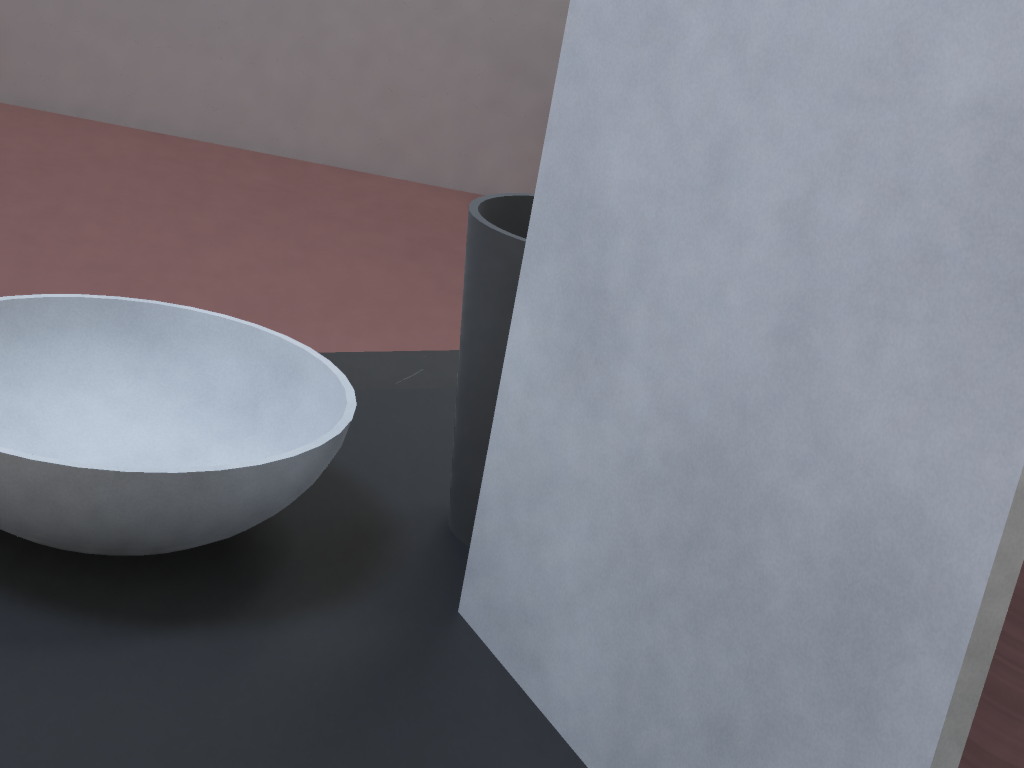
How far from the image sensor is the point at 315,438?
520 millimetres

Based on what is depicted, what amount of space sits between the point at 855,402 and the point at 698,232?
0.067 metres

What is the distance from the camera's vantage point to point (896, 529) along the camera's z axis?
12.28 inches

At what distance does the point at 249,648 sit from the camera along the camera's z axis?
443 mm

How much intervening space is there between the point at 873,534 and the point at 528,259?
15.6 centimetres

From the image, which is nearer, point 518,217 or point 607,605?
point 607,605

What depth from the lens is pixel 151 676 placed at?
42.1 cm

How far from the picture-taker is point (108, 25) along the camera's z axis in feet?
12.591

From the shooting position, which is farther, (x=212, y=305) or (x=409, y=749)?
(x=212, y=305)

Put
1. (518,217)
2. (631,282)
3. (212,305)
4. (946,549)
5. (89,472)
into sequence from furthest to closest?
(212,305) → (518,217) → (89,472) → (631,282) → (946,549)

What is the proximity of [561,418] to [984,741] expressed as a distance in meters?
0.138

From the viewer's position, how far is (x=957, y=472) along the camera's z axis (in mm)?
297

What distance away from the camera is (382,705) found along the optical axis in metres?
0.427

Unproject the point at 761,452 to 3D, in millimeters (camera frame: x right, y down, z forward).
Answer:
(55, 15, 350)

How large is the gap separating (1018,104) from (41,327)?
364mm

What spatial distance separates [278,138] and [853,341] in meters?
3.675

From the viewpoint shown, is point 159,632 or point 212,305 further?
point 212,305

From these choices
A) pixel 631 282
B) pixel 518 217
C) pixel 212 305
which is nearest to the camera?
pixel 631 282

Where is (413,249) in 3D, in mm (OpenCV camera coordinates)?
(-206, -281, 3333)

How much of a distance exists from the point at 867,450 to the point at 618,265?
103 millimetres

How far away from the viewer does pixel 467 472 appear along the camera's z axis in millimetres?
519

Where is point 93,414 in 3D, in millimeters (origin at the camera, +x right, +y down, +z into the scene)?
(-144, 10, 547)

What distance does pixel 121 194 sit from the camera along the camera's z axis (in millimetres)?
3338
